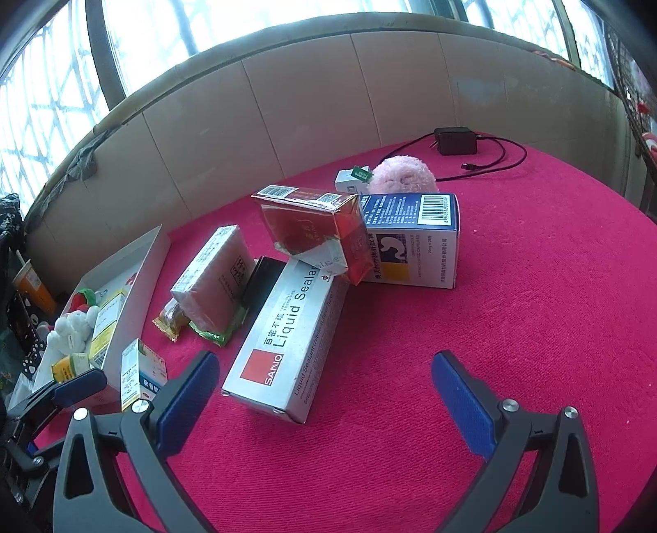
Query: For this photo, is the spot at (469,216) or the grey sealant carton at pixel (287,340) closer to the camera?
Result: The grey sealant carton at pixel (287,340) is nearer the lens.
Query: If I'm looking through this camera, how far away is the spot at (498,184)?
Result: Looks like 25.1 centimeters.
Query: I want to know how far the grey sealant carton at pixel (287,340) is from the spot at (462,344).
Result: It's about 10.6 centimeters.
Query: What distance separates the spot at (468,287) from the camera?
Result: About 16.3 centimeters.
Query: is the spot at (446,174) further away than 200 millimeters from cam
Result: Yes
